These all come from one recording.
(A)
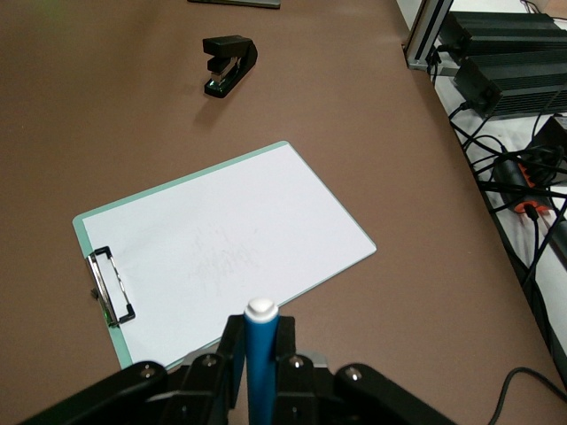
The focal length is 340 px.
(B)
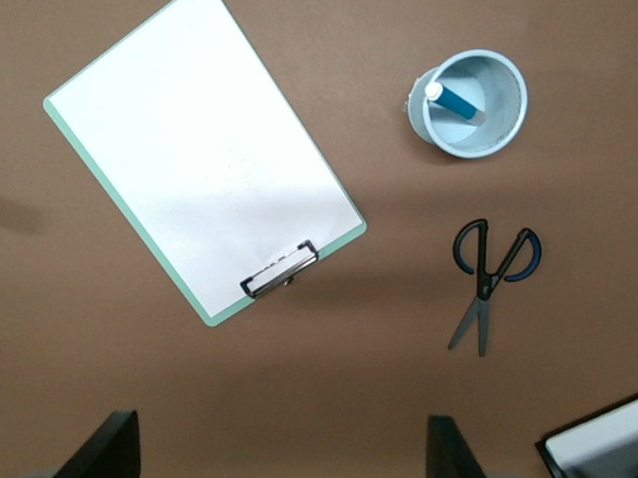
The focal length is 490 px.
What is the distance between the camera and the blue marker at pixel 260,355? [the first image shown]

~145 mm.

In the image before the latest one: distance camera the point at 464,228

~463 mm.

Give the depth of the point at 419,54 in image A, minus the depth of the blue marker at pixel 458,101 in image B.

252 mm.

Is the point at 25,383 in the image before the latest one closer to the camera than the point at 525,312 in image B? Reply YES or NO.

YES.

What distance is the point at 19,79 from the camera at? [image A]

~560 mm.

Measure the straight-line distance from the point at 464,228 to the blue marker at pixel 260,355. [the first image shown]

~408 mm.

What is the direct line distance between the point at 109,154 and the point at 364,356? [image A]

~424 mm.

